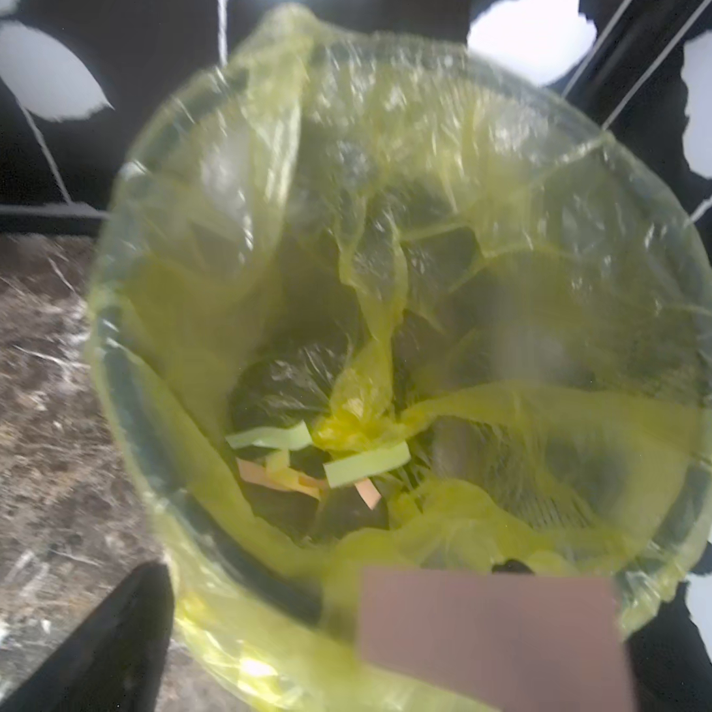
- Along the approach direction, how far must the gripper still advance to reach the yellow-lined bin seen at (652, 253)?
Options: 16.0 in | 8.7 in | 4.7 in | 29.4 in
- 4.7 in
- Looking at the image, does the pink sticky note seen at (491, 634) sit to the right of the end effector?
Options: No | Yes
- Yes
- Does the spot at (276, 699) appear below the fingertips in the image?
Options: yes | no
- yes
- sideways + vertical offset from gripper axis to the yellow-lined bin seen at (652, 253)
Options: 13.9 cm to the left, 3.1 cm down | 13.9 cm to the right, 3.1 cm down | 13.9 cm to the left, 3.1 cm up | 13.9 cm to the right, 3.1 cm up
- 13.9 cm to the right, 3.1 cm up
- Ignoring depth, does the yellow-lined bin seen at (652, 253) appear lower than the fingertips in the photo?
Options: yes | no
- no
